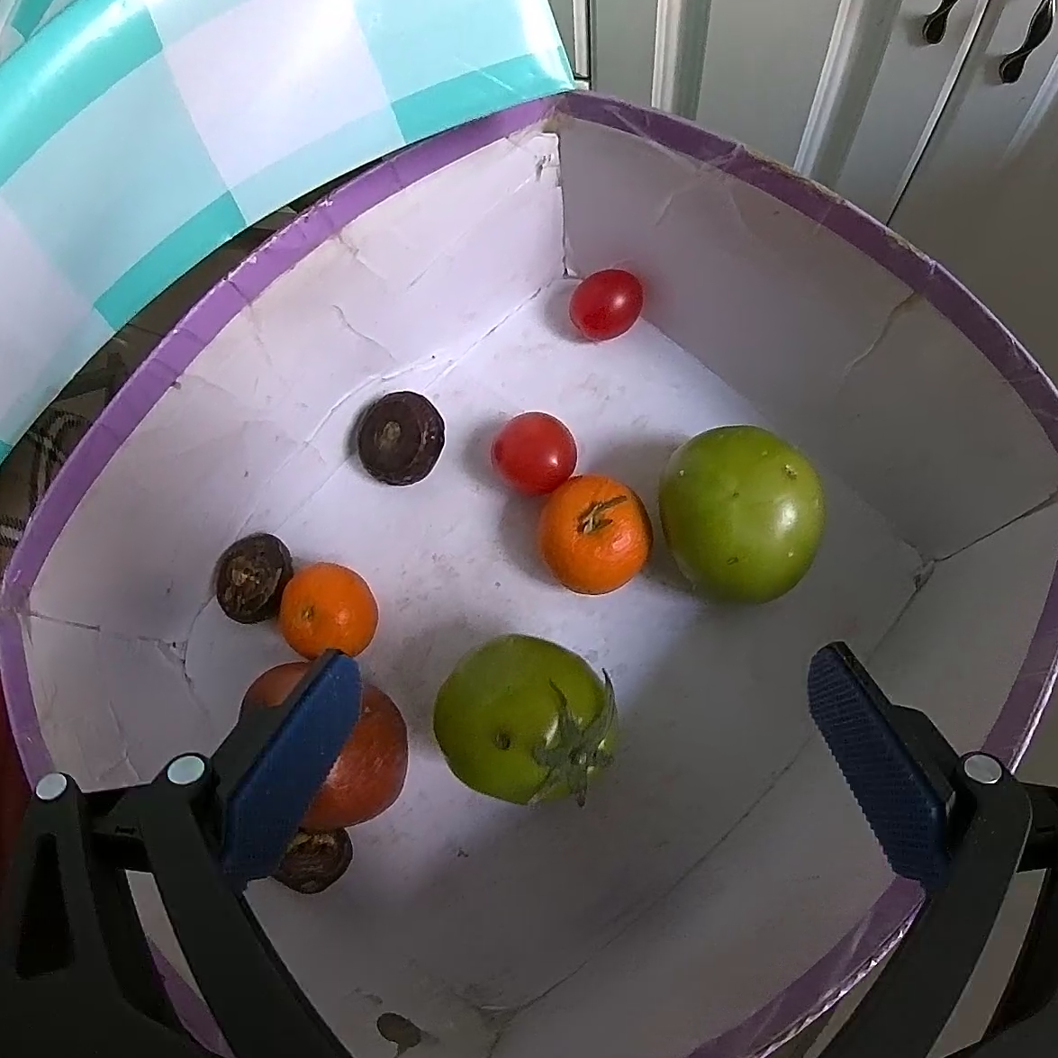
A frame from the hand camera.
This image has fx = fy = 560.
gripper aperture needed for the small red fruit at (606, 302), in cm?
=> 3.7
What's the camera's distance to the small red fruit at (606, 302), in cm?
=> 23.9
